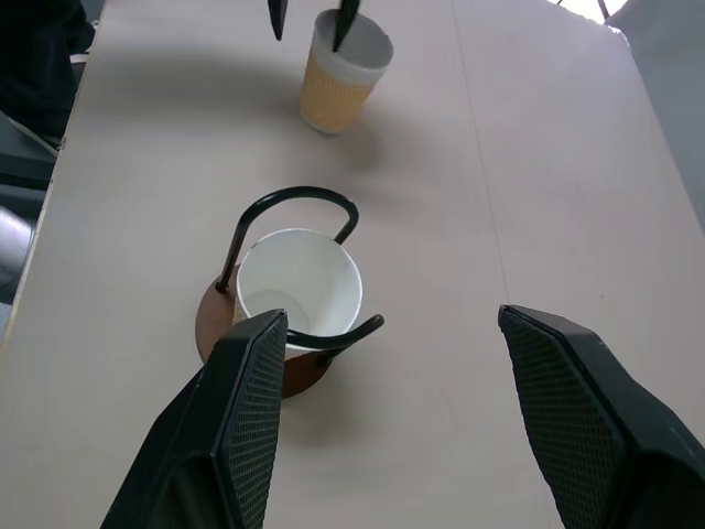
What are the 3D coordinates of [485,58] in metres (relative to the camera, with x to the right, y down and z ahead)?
(0.179, -0.266, 0.556)

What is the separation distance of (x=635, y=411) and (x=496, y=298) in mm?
362

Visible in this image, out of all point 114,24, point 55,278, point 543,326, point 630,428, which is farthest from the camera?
point 114,24

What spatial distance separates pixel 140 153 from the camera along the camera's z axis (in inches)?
12.82

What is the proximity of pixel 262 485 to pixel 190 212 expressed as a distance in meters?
0.28

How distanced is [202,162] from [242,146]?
0.04 meters

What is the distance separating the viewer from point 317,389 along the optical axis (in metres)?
0.31

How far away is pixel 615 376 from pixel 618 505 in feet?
0.06

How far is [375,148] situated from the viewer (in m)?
0.42

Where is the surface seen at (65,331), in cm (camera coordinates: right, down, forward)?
(-17.0, 4.0, 26.1)

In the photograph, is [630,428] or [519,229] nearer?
[630,428]

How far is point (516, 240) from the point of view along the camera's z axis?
45.2cm

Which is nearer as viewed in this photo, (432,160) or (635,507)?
(635,507)

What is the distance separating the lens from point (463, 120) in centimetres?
49.0

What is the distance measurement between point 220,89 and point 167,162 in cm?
9.1

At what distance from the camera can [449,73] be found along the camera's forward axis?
514 mm

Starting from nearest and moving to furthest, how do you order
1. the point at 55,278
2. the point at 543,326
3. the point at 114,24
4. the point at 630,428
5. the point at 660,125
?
the point at 630,428 → the point at 543,326 → the point at 55,278 → the point at 114,24 → the point at 660,125

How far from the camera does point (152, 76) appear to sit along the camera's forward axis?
0.36 metres

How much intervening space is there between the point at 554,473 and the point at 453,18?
61.4 cm

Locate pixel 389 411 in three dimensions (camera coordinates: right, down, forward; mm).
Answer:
(32, 110, 325)

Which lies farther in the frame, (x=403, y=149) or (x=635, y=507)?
(x=403, y=149)

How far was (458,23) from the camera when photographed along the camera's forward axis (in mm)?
563

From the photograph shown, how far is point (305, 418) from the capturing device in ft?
0.98
